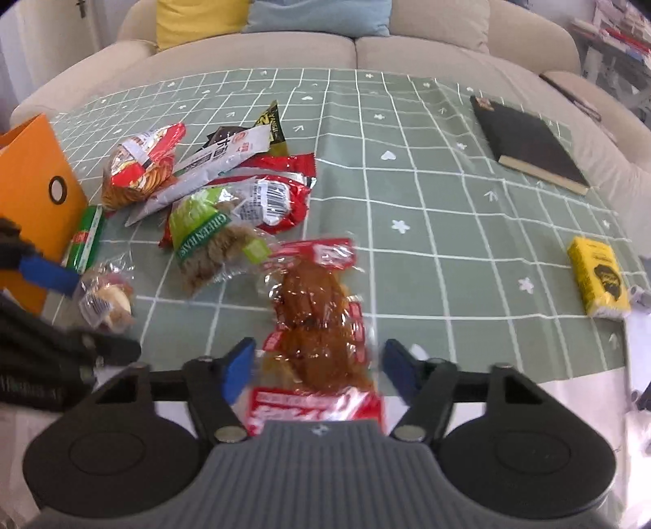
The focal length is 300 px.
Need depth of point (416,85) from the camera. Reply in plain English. Close to 16.1 inches.
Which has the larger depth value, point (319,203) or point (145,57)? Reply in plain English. The farther one is point (145,57).
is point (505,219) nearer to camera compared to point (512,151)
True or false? true
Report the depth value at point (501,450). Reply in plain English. It's roughly 1.8 inches from the lens.
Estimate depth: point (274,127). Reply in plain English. That's 9.1 inches.
